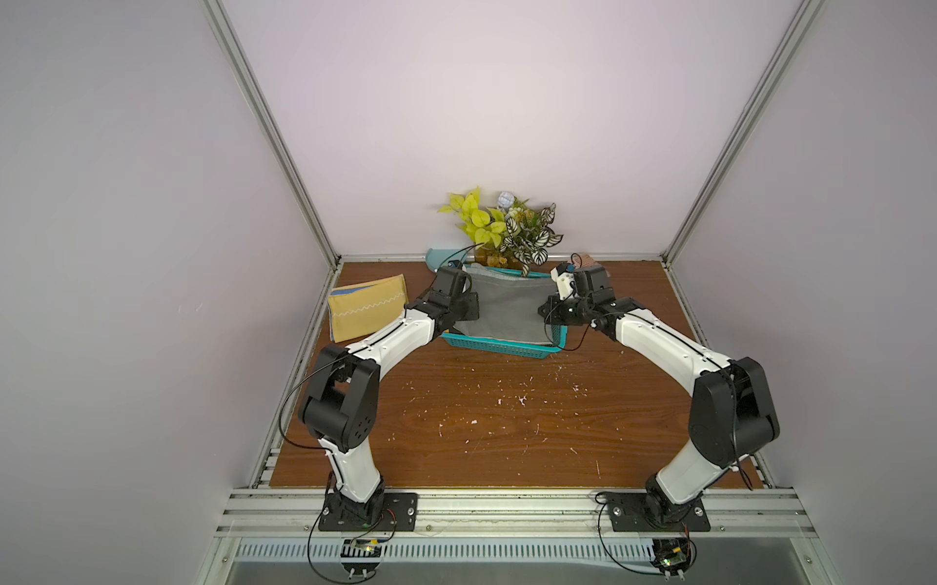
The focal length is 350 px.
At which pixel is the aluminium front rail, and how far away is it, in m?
(576, 511), 0.764 m
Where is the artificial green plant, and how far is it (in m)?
(512, 234), 0.942 m
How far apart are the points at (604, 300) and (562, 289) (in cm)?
13.0
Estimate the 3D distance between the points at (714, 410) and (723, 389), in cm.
3.1
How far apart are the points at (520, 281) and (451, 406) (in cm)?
38.2
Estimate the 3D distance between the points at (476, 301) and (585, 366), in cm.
36.6
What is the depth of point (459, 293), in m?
0.762
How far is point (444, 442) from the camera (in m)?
0.852
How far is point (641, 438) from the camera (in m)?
0.850
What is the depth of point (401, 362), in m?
0.598
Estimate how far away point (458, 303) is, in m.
0.805
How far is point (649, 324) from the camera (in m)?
0.591
